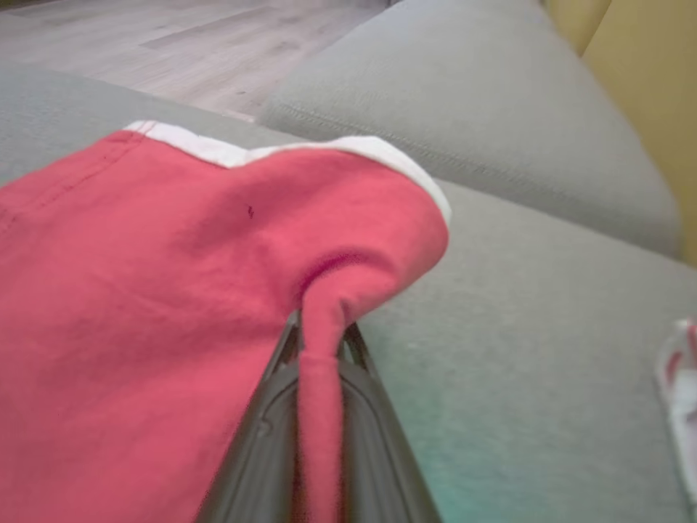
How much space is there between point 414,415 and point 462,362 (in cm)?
3.7

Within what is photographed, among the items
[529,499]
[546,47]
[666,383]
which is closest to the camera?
[529,499]

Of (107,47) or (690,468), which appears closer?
(690,468)

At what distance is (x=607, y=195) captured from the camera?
428 millimetres

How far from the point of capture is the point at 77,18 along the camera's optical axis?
156.1 centimetres

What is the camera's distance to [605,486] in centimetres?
13.3

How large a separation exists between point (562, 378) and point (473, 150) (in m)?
0.327

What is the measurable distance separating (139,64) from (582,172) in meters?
1.496

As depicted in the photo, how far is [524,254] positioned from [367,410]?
0.669 ft

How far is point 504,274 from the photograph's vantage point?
8.39 inches

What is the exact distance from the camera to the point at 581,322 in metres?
0.198

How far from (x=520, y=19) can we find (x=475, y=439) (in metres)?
1.396

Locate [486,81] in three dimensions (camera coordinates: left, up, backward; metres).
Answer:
(-0.198, 0.258, -0.551)

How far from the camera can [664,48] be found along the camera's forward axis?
719mm

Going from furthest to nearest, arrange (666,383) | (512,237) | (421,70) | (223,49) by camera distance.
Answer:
1. (223,49)
2. (421,70)
3. (512,237)
4. (666,383)

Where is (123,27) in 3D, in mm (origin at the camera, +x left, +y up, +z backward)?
(1007, 1056, -1568)

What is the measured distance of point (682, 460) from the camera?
14.6cm

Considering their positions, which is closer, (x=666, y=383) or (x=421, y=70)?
(x=666, y=383)

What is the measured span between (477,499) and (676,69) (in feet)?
2.773

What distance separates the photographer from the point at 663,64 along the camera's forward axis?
69.8 cm

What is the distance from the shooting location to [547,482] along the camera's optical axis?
128mm

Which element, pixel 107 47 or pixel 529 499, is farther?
pixel 107 47

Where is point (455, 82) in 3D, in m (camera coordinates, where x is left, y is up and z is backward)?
(-0.146, 0.245, -0.524)
